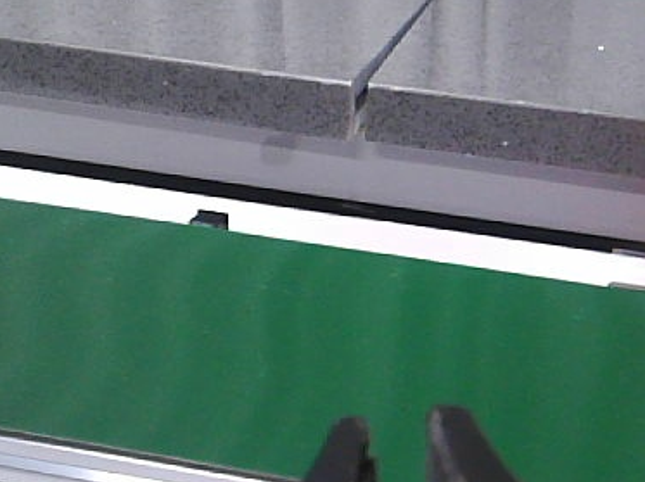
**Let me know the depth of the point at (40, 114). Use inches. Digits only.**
24.2

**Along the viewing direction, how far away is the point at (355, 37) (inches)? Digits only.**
24.7

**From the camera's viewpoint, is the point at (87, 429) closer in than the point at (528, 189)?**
Yes.

